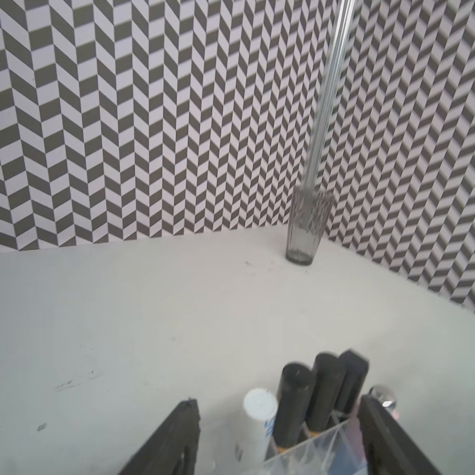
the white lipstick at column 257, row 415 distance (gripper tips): 5.2 cm.
